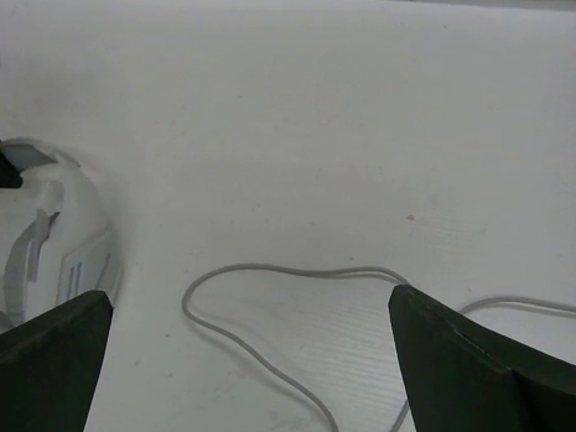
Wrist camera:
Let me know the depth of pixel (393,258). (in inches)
Roughly 16.7 inches from the viewpoint.
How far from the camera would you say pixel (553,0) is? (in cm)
Roughly 54.7 centimetres.
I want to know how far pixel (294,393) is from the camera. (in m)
The camera is 0.382 metres from pixel (294,393).
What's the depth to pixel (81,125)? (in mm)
541 millimetres from the camera.
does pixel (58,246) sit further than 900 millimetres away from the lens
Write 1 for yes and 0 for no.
0
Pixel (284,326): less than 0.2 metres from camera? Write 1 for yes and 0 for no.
0
